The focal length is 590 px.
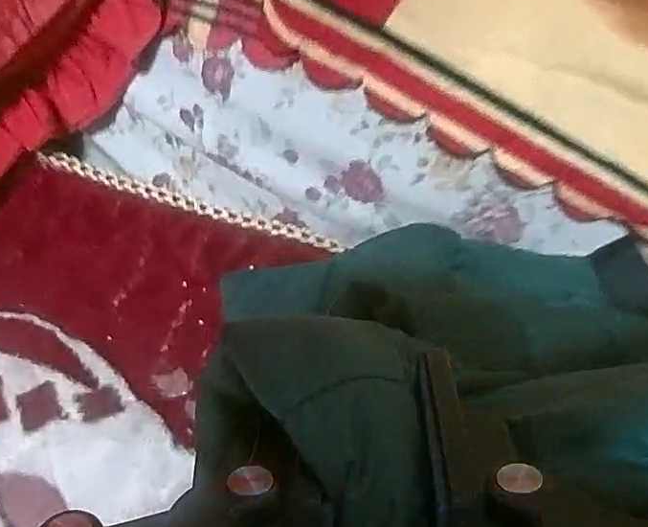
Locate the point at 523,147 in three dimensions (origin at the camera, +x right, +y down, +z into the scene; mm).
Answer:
(98, -57, 278)

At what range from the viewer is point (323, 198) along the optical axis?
1.031 feet

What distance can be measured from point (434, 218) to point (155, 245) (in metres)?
0.148

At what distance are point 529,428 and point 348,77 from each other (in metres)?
0.200

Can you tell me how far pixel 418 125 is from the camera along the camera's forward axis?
0.285 meters

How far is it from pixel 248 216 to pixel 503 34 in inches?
6.53

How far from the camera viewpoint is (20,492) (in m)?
0.220

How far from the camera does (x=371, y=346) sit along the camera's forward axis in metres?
0.112

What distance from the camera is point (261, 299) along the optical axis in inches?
9.66

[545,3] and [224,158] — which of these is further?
[224,158]

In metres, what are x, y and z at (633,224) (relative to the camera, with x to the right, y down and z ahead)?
(0.162, -0.019, 0.280)

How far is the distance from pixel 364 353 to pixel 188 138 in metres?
0.234

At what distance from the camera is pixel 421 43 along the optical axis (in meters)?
0.268

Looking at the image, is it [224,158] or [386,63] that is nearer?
[386,63]

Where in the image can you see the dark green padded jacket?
(577,369)

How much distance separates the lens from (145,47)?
28.8 cm

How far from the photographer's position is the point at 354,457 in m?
0.095
